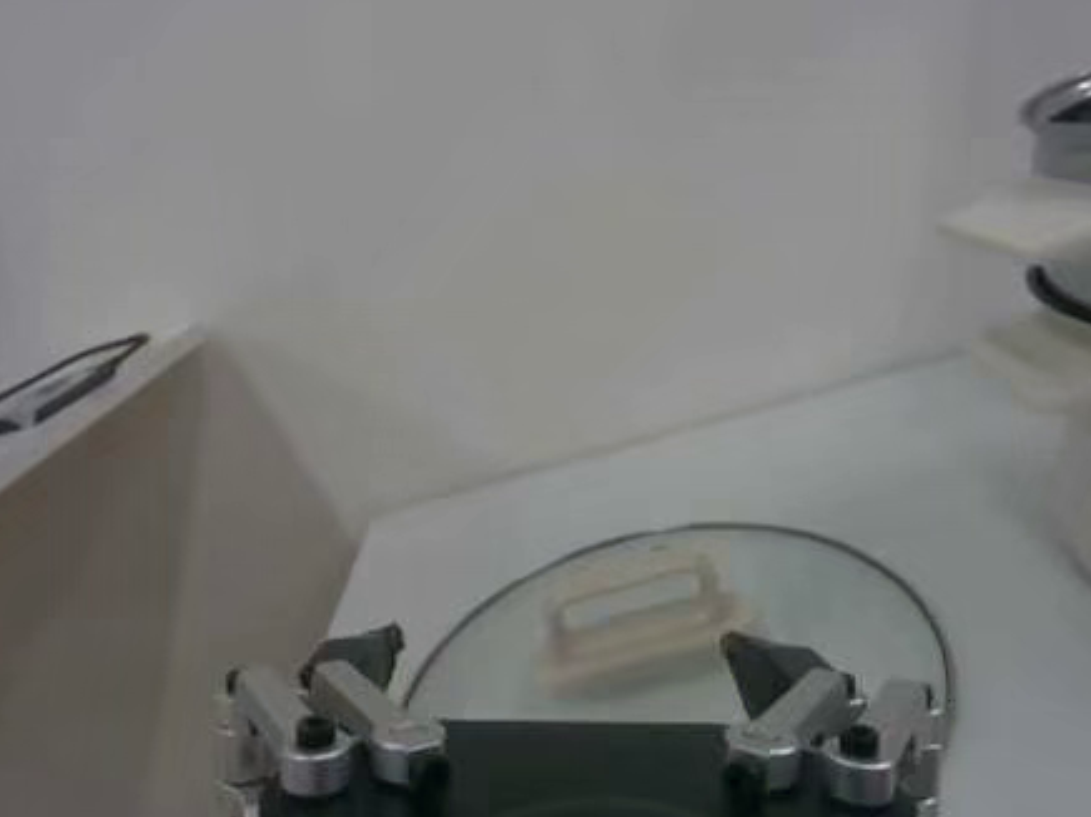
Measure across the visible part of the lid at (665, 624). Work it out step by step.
Actual span ≈ 26.8 cm
Endpoints: (460, 624), (936, 624)
Span in the image = 936 − 460 = 476 px
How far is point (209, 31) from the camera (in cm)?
56.9
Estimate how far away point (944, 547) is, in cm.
44.6
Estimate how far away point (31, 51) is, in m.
0.575
